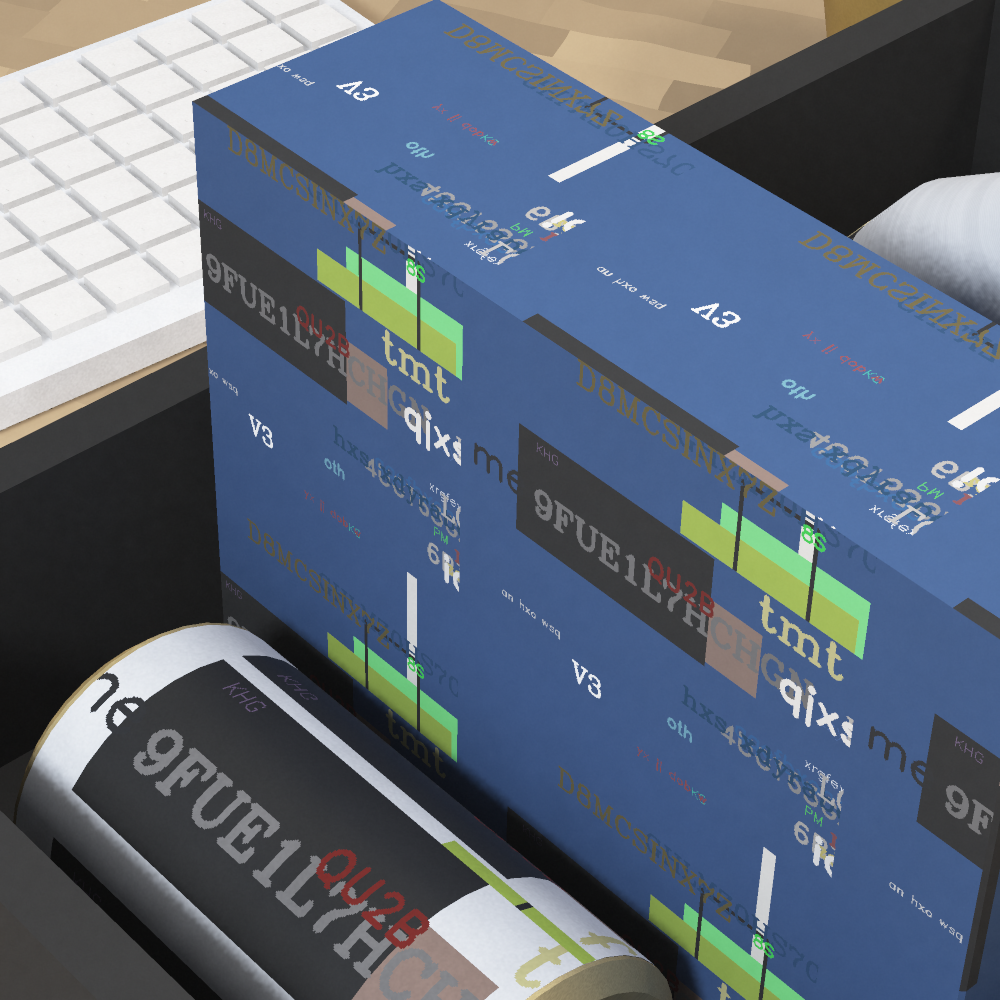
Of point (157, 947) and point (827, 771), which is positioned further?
point (157, 947)

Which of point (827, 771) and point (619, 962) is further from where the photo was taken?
point (619, 962)

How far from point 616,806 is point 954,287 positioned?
0.124 meters

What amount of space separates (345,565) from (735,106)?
0.620 ft

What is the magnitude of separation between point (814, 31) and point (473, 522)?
389mm

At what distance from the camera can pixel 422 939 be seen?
0.464 m

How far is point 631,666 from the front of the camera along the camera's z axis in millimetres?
466

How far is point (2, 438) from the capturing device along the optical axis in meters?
0.677

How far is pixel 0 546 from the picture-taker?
552mm

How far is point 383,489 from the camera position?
1.657ft

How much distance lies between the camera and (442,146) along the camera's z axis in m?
0.488

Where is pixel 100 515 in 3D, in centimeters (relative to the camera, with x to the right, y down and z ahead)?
(-8.4, 0.3, 56.7)

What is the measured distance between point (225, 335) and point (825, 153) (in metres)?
0.216

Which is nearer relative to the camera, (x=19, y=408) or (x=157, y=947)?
(x=157, y=947)

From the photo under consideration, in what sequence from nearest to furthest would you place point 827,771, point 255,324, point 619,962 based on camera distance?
1. point 827,771
2. point 619,962
3. point 255,324

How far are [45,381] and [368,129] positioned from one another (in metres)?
0.209

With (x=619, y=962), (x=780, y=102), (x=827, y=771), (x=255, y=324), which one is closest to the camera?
(x=827, y=771)

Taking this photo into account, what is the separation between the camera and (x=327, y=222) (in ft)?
1.576

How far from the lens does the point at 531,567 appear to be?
477 millimetres

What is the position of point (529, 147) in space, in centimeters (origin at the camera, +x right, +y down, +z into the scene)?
(0.5, -6.3, 48.8)

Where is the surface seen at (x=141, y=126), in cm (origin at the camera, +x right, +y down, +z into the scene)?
(-10.0, -10.4, 75.6)

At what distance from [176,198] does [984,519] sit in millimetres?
366

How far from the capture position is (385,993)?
46.0 centimetres
